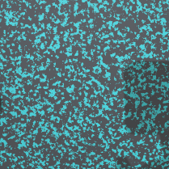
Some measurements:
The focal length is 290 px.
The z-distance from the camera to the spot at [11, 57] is 0.20m.
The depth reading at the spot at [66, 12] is 0.19m.
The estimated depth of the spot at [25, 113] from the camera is 0.20m.
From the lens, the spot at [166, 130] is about 0.20m away.
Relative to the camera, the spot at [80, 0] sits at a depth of 0.19m.
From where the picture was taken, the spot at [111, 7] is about 0.19m away.
